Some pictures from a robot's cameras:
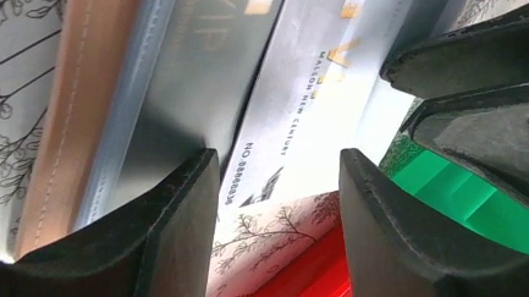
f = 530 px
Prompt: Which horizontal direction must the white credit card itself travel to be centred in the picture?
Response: left

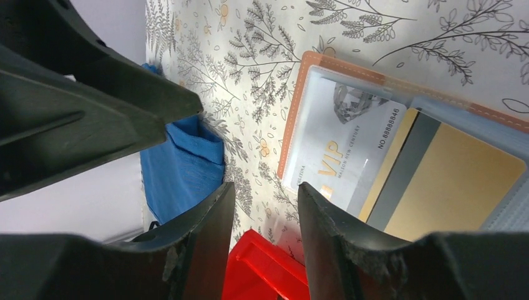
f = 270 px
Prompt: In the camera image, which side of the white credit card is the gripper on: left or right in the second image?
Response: left

